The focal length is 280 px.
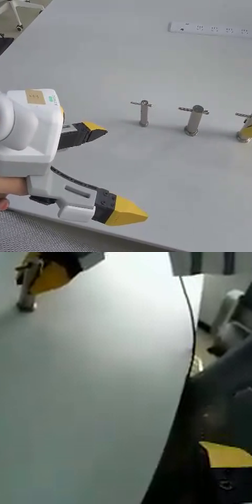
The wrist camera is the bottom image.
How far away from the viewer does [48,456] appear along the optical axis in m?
0.196

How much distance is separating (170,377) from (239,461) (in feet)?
0.733

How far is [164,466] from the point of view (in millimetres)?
262

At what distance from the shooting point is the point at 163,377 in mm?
327

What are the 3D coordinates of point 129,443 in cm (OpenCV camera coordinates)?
(0.5, 5.7, 23.8)

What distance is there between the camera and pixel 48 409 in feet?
0.742

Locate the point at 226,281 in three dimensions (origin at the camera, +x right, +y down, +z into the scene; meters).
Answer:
(0.941, -0.777, 2.236)

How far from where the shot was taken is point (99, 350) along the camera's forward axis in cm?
31.5

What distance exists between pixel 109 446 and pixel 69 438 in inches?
1.37

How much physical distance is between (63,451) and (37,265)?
8.10 inches

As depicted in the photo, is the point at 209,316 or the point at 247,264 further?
the point at 209,316

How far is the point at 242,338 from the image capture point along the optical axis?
134.4cm

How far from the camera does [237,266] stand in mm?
367

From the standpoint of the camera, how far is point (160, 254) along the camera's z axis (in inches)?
31.15

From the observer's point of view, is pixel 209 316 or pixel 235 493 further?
pixel 209 316

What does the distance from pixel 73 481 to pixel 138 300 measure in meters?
0.338

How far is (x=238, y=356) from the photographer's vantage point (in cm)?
29.3

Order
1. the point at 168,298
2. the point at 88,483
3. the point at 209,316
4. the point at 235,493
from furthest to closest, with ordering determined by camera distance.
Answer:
the point at 209,316 → the point at 168,298 → the point at 88,483 → the point at 235,493

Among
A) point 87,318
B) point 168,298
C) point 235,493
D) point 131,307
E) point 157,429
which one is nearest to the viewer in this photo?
point 235,493

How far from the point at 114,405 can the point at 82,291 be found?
21.9cm

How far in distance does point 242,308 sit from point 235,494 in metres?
1.491

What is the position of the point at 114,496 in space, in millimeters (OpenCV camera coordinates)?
(-2, 90, 197)

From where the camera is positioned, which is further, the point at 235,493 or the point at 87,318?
the point at 87,318
